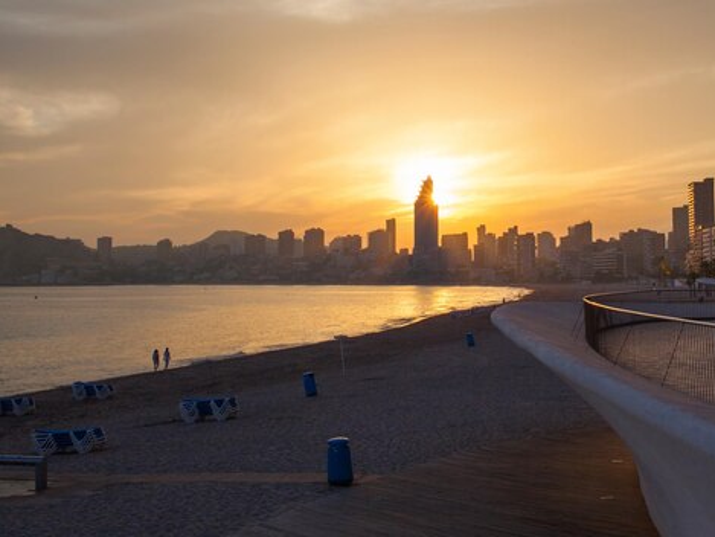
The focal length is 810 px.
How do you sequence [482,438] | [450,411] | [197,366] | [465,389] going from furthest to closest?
[197,366], [465,389], [450,411], [482,438]

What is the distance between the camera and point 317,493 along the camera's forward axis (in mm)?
10947

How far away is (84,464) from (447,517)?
32.0 ft

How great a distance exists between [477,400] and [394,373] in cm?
1055

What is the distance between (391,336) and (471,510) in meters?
51.4

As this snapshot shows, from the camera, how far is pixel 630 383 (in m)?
4.83

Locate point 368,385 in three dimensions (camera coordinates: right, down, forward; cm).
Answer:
(35, 385, 2667)

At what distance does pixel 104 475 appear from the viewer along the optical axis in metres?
14.5

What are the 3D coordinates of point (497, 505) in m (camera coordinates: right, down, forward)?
(1.60, 2.70, 9.17)

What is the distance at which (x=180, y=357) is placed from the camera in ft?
179

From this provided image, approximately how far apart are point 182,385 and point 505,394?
1765 cm

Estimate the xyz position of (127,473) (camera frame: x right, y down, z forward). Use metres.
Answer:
(-4.09, 3.65, 14.51)

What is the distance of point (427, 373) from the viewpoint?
2923cm

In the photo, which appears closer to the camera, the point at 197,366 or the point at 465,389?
the point at 465,389

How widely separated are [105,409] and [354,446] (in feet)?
49.3

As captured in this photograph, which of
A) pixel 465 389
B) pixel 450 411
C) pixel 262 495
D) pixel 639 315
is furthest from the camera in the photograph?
pixel 465 389

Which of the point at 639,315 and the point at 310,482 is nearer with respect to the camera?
the point at 639,315

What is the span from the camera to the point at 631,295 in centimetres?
1723

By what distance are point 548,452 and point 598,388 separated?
7.38m

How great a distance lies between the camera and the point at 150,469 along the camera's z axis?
14.8 meters

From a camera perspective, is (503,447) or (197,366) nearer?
(503,447)

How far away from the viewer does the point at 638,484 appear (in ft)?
31.6

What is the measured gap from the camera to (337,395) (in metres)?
24.3
